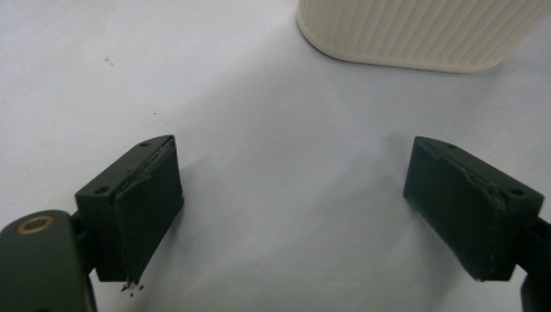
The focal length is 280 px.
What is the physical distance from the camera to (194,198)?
0.332 feet

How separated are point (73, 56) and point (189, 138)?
7.2 centimetres

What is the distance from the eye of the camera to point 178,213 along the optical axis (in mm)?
99

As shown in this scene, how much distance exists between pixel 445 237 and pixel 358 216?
0.097ft

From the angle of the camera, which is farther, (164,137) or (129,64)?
(129,64)

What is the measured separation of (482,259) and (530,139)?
0.275 feet

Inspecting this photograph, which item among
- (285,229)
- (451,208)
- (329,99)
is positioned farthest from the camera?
(329,99)

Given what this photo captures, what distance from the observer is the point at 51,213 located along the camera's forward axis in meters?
0.06

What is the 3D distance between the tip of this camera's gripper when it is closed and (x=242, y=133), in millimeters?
26

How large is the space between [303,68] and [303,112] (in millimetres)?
24

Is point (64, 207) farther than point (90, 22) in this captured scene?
No

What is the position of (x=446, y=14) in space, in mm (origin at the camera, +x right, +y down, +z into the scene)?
(63, -52, 104)

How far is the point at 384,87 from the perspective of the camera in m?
0.12

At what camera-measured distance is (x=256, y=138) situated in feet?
0.37

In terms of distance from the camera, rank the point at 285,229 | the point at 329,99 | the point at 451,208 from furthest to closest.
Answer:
the point at 329,99 > the point at 285,229 > the point at 451,208

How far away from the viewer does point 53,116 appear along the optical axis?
0.374ft

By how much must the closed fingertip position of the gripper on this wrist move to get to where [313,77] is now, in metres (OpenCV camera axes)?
(0.007, -0.037, 0.014)

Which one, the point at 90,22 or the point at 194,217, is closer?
the point at 194,217

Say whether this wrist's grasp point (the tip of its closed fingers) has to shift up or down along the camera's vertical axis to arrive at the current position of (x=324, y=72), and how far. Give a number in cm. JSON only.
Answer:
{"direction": "up", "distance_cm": 4.0}

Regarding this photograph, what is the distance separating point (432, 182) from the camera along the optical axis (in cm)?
7.9

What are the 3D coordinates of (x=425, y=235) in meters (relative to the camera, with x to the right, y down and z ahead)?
(0.052, 0.028, 0.098)

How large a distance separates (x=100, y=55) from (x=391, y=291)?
0.15m

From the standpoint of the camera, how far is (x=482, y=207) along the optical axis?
0.06 meters

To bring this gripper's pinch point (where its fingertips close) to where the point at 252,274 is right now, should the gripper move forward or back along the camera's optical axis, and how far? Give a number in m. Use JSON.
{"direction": "back", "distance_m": 0.020}

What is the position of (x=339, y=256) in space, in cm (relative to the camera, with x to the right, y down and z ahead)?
(2.1, 3.4, 9.4)

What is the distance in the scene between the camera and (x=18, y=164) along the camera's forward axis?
105mm
